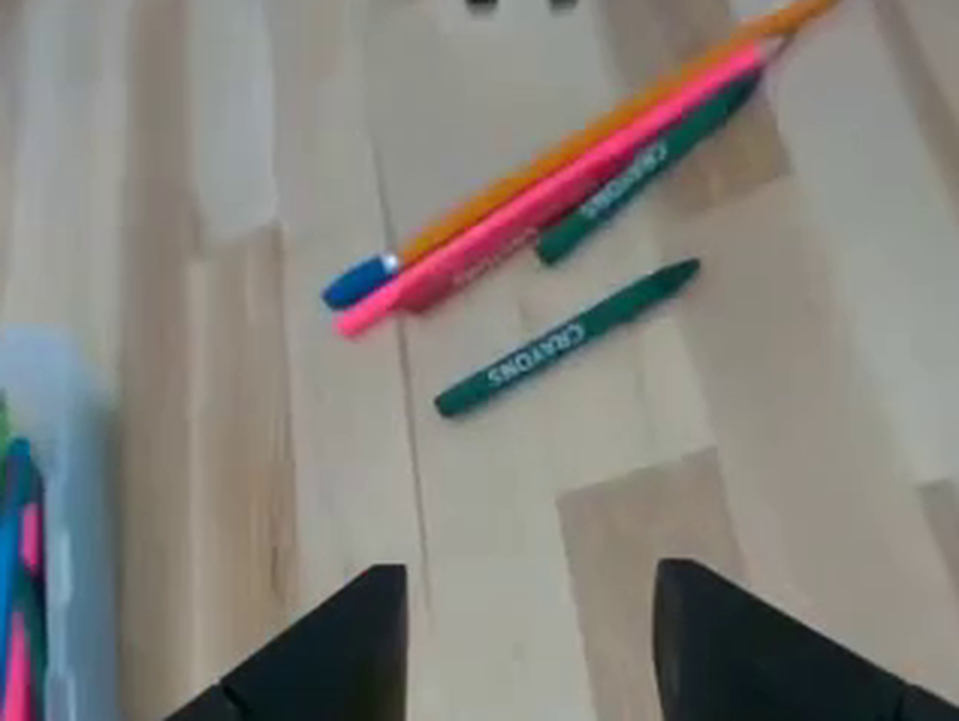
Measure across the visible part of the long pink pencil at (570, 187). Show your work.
Physical span ≈ 15.8 cm
Edge pixels: (349, 334), (764, 59)
Span in the image = √((764 - 349)² + (334 - 59)²) = 498 px
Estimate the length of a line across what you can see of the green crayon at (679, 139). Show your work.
Physical span ≈ 8.8 cm
Edge pixels: (538, 258), (758, 74)
Span in the image = √((758 - 538)² + (258 - 74)²) = 287 px
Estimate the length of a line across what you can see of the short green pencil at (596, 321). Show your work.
Physical span ≈ 8.9 cm
Edge pixels: (438, 412), (698, 264)
Span in the image = √((698 - 438)² + (412 - 264)²) = 299 px
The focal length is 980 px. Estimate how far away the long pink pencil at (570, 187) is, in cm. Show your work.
Distance = focal length · physical span / span in the image = 980 · 15.8 / 498 = 31.1 cm
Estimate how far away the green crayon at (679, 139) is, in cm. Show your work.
Distance = focal length · physical span / span in the image = 980 · 8.8 / 287 = 30.0 cm
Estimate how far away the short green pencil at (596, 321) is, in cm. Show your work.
Distance = focal length · physical span / span in the image = 980 · 8.9 / 299 = 29.2 cm
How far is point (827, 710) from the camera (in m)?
0.070
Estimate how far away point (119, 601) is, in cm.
34.4
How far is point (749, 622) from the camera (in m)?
0.088
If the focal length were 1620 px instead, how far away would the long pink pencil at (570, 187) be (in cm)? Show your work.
Distance = focal length · physical span / span in the image = 1620 · 15.8 / 498 = 51.4 cm
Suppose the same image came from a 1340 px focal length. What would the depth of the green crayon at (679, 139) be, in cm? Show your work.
Distance = focal length · physical span / span in the image = 1340 · 8.8 / 287 = 41.1 cm
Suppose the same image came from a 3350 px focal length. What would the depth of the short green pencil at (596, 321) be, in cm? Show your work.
Distance = focal length · physical span / span in the image = 3350 · 8.9 / 299 = 99.7 cm
